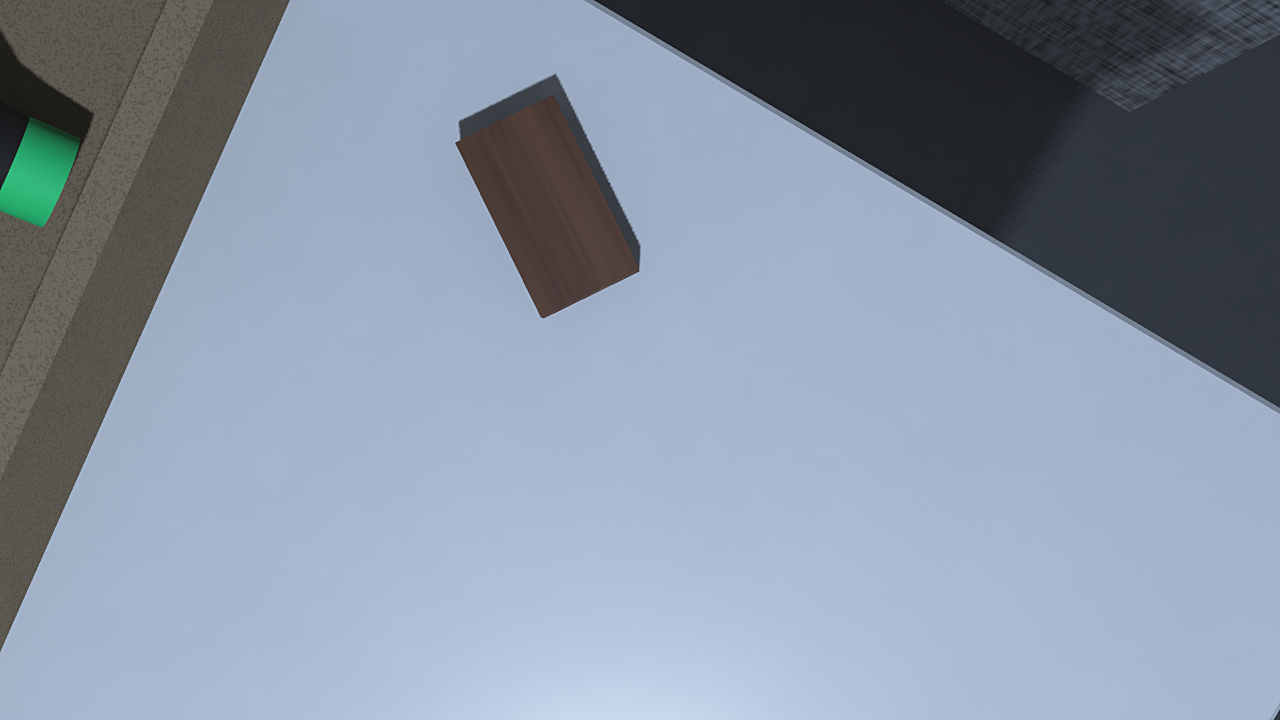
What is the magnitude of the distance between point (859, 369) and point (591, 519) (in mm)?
98

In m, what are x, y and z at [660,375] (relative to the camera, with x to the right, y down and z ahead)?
(0.007, 0.005, 0.577)

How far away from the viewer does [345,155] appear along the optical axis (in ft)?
1.893

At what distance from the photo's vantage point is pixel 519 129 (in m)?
0.560

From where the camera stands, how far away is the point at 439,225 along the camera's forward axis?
1.893 feet

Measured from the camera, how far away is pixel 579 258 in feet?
1.836

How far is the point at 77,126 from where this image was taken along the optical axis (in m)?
0.574

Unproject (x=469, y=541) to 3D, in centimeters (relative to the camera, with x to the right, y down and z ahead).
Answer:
(-5.4, 5.8, 57.7)

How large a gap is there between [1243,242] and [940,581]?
1025mm

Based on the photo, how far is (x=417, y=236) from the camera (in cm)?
57.7

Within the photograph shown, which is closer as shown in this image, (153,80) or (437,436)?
(153,80)

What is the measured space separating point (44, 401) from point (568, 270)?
15.9cm

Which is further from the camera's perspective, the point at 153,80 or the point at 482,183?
the point at 482,183

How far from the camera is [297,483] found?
577 millimetres

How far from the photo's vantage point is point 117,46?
57.4 centimetres

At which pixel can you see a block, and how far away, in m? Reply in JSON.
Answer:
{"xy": [547, 206], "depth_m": 0.560}

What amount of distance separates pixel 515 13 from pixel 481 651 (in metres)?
0.204

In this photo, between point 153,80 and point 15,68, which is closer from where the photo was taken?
point 153,80
